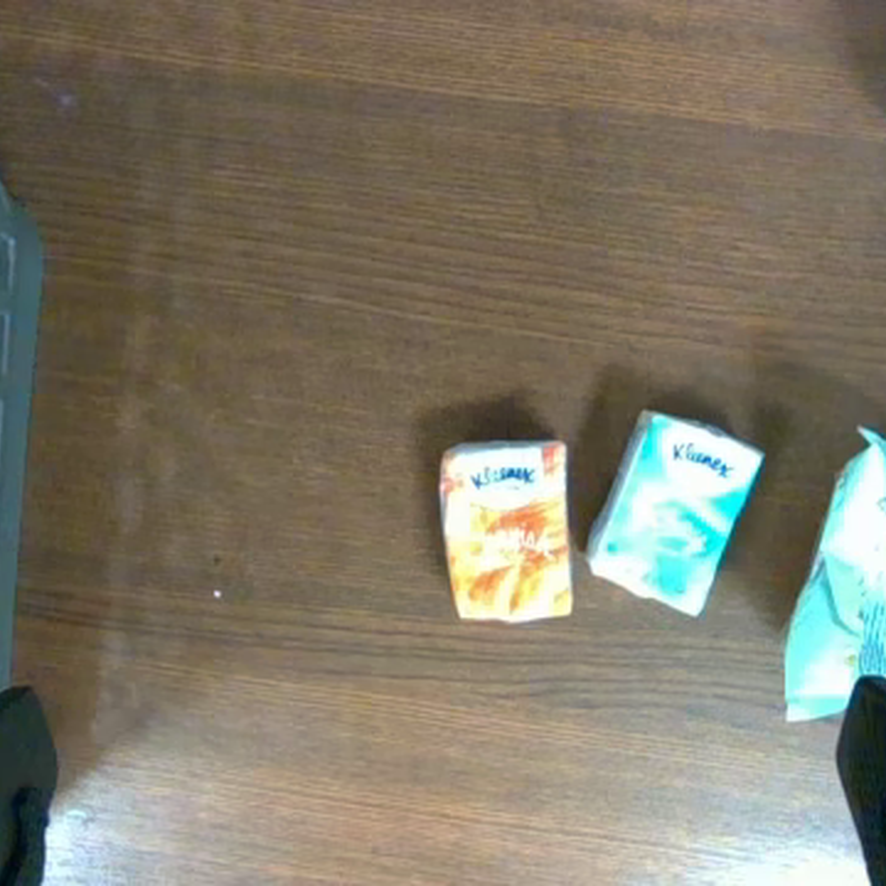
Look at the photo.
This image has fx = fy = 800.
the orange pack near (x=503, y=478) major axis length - 7.8 centimetres
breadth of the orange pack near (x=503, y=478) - 5.2 centimetres
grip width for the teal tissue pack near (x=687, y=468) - 5.3 centimetres
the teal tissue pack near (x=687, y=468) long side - 7.8 centimetres
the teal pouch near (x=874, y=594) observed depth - 32.4 centimetres
